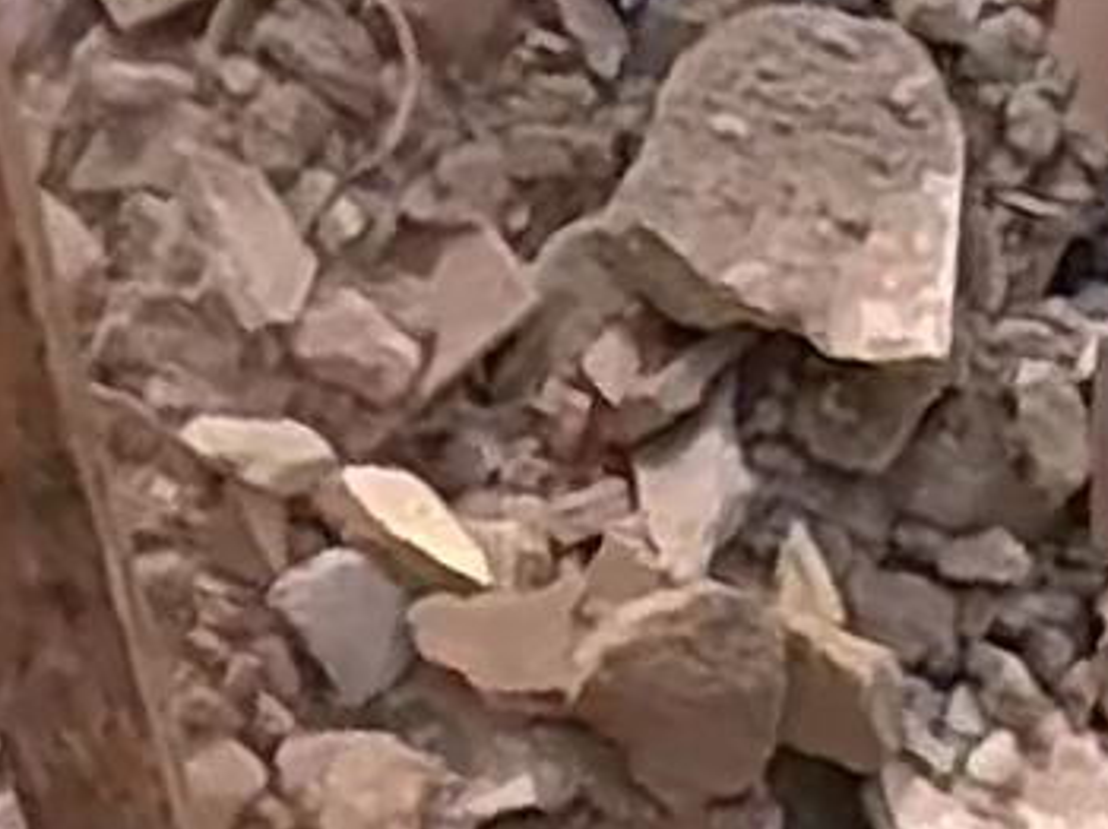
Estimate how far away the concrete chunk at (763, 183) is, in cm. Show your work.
Edges: (825, 7), (825, 359)
Actual size ≈ 17.5 cm
Apparent size = 359 - 7 = 352 px
Focal length ≈ 2380 px
Depth = focal length · actual size / apparent size = 2380 · 17.5 / 352 = 118.3 cm
